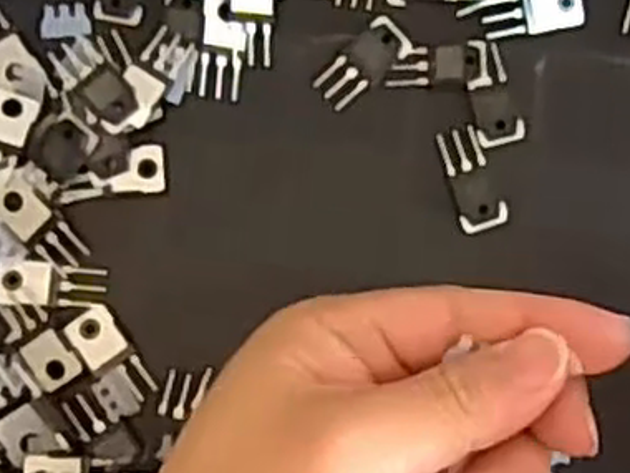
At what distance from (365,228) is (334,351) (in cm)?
11.2

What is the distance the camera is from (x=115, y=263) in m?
0.371

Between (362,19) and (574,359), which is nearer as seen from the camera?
(574,359)

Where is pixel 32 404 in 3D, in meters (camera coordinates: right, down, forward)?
(-0.089, 0.053, 0.360)

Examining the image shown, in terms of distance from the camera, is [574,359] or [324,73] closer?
[574,359]

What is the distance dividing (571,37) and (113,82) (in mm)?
154

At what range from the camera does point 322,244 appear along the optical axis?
0.373 m

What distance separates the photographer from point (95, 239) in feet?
1.218

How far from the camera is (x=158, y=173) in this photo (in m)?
0.374

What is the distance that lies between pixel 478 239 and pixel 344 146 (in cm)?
5.5

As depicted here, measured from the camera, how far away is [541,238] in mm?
365

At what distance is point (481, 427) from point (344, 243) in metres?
0.134

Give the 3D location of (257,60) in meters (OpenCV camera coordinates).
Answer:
(-0.019, -0.059, 0.380)

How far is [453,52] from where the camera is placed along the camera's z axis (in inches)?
14.75

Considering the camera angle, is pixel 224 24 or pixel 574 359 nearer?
pixel 574 359

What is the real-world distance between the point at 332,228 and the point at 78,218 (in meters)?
0.082

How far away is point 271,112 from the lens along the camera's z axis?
379mm

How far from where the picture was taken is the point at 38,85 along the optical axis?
14.96 inches

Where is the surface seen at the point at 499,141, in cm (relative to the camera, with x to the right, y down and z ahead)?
(6.2, -3.2, 37.0)

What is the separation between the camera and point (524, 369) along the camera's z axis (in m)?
0.256
